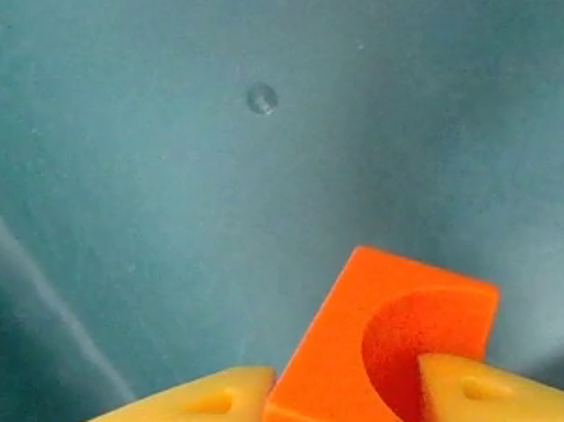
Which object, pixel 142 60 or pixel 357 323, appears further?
pixel 142 60

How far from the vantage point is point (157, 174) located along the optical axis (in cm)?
14.1

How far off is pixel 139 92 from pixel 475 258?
6.8 centimetres

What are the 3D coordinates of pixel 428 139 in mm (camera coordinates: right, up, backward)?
(25, 12, -122)

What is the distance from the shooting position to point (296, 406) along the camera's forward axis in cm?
6.9

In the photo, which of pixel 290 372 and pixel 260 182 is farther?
pixel 260 182

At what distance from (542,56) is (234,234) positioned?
0.07 meters

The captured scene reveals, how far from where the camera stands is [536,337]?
5.09 inches

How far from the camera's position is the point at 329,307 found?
84 millimetres

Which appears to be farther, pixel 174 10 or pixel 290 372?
pixel 174 10

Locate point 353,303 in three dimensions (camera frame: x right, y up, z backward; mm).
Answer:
(8, -10, -85)

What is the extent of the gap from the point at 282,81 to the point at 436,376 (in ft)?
0.20

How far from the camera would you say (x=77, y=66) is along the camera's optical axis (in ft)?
0.45

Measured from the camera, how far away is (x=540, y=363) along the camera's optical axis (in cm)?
13.1

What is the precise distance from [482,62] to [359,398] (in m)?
0.07

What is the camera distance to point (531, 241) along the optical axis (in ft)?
0.40

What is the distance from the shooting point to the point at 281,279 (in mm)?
141

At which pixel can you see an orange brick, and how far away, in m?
(365, 407), 0.069 m
